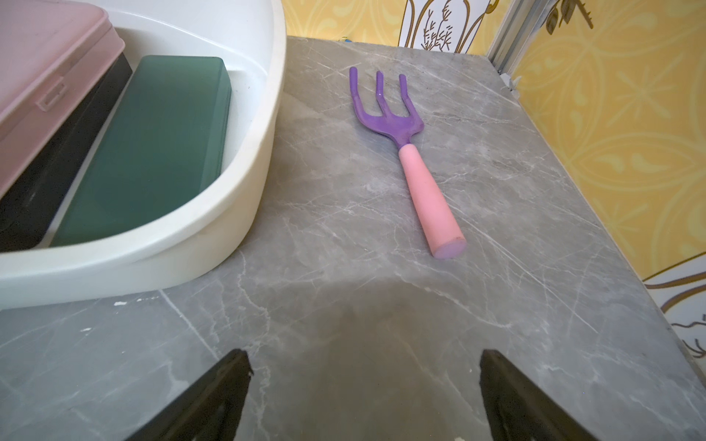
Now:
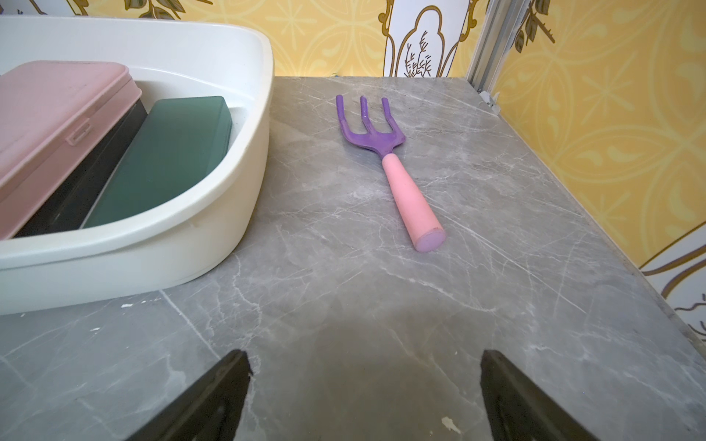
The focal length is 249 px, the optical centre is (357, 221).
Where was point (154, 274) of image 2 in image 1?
[153, 280]
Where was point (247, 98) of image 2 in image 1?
[250, 62]
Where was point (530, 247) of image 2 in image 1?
[546, 258]
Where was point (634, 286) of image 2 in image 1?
[644, 307]
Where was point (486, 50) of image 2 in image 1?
[514, 27]
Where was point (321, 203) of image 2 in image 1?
[332, 196]
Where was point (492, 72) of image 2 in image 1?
[516, 53]
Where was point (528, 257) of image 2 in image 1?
[545, 269]
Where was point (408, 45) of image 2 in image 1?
[430, 12]
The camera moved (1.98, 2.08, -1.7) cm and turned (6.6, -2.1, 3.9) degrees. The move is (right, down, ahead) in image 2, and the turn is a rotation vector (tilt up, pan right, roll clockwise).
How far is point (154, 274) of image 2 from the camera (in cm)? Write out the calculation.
Same point in image 1: (153, 280)
Lens distortion: small
With the camera's turn undone = (153, 280) rotated by (-6.6, 2.1, -3.9) degrees = (166, 323)
Shift in y = 323 - 274 = 49 px
Pixels from centre = 323 - 221 = 102 px
Depth = (focal length * move down - pixels from centre * move ahead) / shift = (249 * 2.08 - 102 * (-1.7)) / 49 = (517.92 - (-173.4)) / 49 = 691.32 / 49 = 14.1 cm
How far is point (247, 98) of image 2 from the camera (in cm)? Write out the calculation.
Same point in image 1: (250, 62)
Lens distortion: small, but non-square pixels can throw off triangulation
Depth ≈ 30.2 cm
